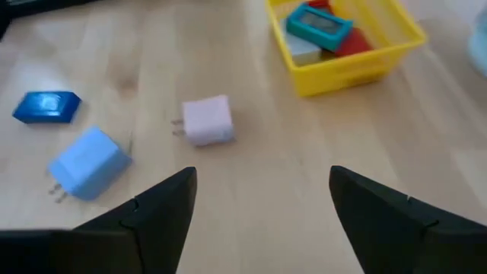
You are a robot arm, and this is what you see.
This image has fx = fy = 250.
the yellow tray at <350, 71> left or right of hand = right
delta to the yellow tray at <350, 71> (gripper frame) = 3.4 inches right, 1.3 inches up, 5.1 inches forward
